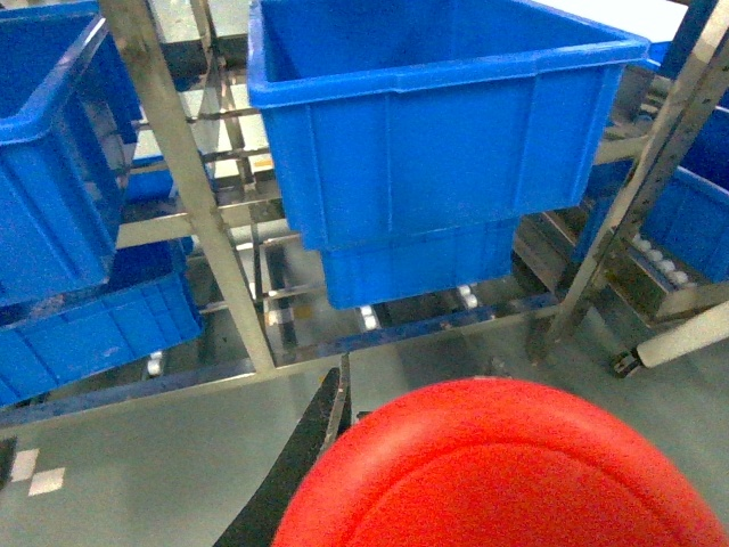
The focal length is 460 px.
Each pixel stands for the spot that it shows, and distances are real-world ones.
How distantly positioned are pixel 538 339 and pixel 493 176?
78.1 centimetres

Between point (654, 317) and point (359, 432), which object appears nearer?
point (359, 432)

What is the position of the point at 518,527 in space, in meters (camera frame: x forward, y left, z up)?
(0.067, -0.021, -0.036)

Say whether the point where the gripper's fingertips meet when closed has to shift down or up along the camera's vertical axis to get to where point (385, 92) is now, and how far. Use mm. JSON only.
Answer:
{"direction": "up", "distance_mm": 177}

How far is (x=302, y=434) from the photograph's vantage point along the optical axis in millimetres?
77

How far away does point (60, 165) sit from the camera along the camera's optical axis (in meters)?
0.391

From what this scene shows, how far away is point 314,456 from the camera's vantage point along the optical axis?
74mm

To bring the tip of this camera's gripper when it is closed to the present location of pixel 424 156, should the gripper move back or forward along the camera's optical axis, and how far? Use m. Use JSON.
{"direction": "forward", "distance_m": 0.321}

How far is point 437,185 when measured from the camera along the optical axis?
0.445 meters

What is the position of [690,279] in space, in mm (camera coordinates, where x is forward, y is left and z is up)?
(915, -641, 6)

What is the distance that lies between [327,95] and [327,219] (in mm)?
122

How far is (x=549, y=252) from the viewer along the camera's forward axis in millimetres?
1066

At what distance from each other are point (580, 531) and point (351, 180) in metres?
0.385

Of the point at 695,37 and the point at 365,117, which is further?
the point at 695,37

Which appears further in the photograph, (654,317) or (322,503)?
(654,317)

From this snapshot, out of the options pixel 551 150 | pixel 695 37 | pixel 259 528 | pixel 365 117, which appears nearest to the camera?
pixel 259 528

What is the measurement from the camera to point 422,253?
0.933 m

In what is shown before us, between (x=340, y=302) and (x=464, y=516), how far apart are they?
35.60 inches

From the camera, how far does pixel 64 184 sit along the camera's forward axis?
395 millimetres

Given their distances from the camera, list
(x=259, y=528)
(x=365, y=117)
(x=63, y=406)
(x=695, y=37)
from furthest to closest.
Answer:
(x=63, y=406) > (x=695, y=37) > (x=365, y=117) > (x=259, y=528)

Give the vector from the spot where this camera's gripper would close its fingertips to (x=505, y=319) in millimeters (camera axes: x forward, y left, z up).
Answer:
(864, -269, -55)

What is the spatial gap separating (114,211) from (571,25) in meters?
0.533

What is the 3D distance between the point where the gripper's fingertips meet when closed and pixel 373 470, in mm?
39

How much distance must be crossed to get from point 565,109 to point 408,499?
441mm

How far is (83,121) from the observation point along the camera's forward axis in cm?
46.7

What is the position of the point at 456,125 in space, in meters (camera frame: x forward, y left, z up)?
(0.407, -0.074, 0.140)

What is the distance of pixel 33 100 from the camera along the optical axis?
36.9 cm
